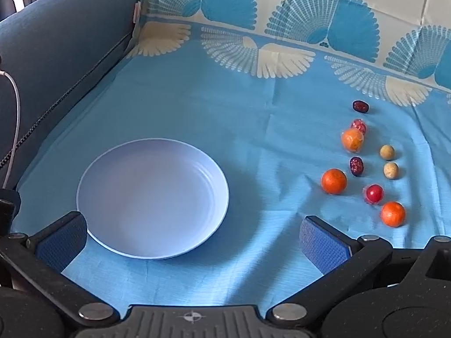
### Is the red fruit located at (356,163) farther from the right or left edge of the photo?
left

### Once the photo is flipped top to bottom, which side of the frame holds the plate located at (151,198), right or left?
left

